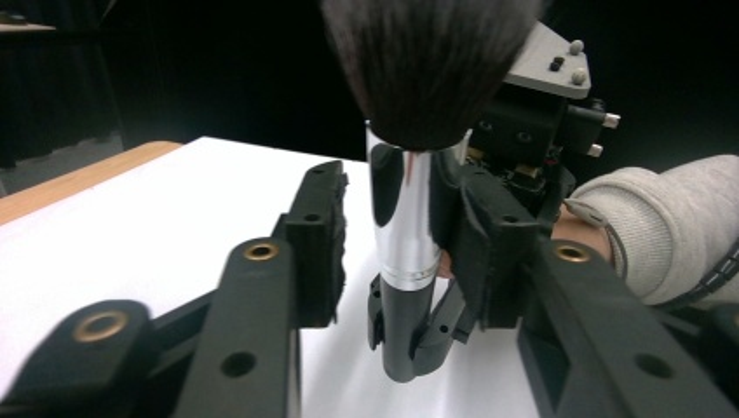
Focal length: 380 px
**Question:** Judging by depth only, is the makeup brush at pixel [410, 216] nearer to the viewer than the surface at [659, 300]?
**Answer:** yes

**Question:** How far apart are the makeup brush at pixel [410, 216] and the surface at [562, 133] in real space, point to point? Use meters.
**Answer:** 0.121 meters

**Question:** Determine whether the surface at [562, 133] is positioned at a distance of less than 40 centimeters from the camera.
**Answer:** yes

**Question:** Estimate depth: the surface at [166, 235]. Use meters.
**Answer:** 0.362 meters

